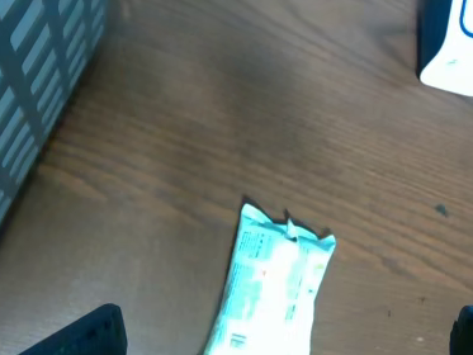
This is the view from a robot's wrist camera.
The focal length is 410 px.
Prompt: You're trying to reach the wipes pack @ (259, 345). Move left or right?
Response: Left

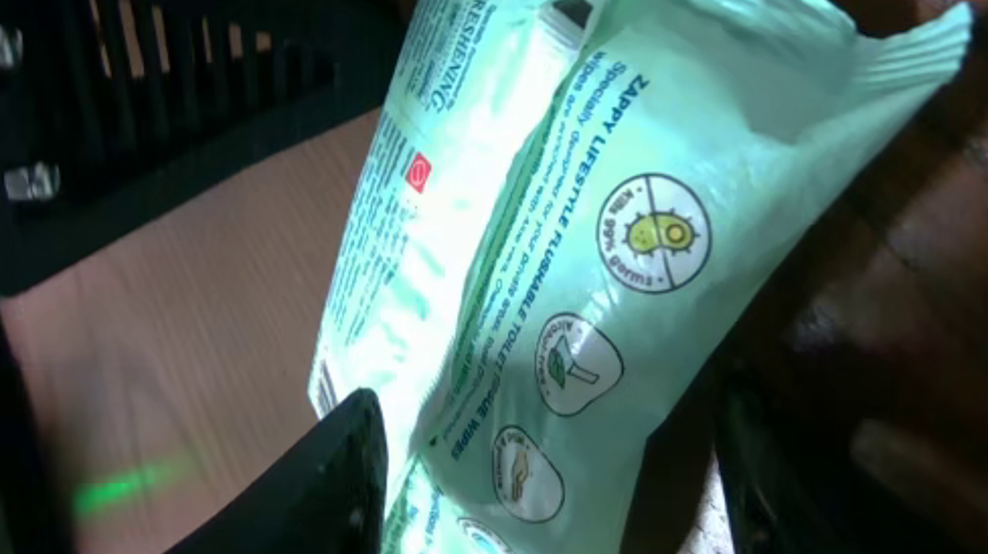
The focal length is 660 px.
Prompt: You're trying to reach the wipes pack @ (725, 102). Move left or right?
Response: Right

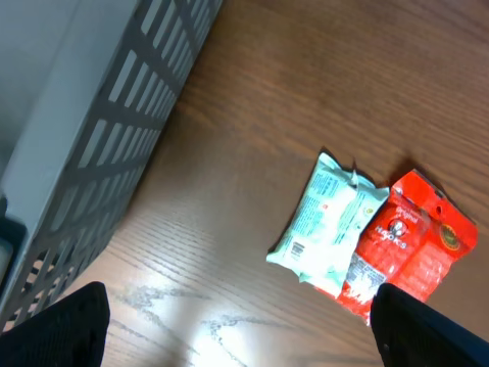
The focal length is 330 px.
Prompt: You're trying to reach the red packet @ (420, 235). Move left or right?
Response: Right

